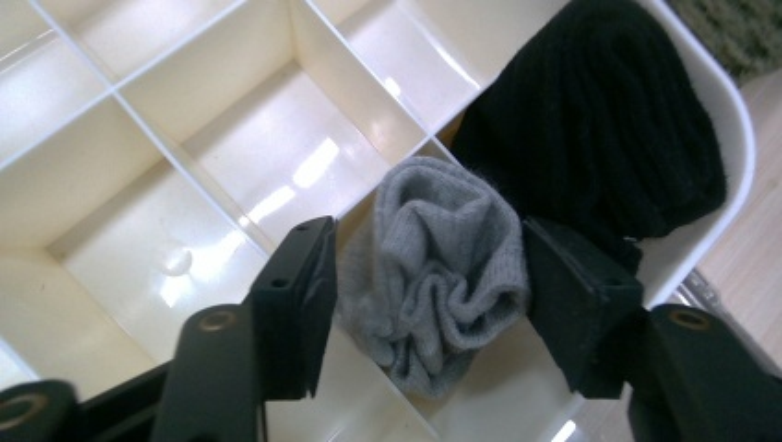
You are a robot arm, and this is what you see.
- width of the bunched grey sock @ (434, 229) (centimetres): 5.2
- distant one of the box @ (229, 120), the black sock @ (598, 139): box
- distance camera to the bunched grey sock @ (434, 229) (centimetres): 8.7
